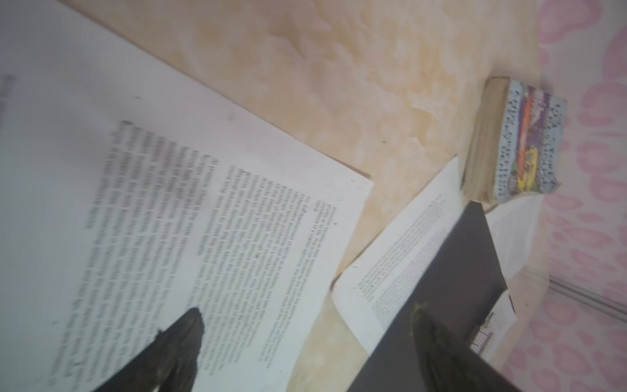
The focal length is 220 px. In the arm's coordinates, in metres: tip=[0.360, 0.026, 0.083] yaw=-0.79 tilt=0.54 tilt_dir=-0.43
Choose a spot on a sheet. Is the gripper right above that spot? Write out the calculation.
Sheet: at (373, 289)
Where the gripper would land: (252, 244)
Offset right in the image: about 0.129 m
Offset up in the image: about -0.086 m
Image right, in the arm's axes = (cos(yaw), sin(yaw)) = (cos(-0.79), sin(-0.79)) = (0.704, -0.710)
Image up, in the arm's axes = (-sin(yaw), cos(yaw)) = (0.710, 0.704)
Move = offset right * image right + offset up * image up = 0.129 * (0.704, -0.710) + (-0.086) * (0.710, 0.704) = (0.030, -0.152) m
Goal = tip + move = (0.360, 0.026) + (0.030, -0.152) = (0.390, -0.126) m
Length of the move = sqrt(0.030^2 + (-0.152)^2) = 0.155 m
Lined up (within 0.02 m)? 0.155 >= 0.02, so no
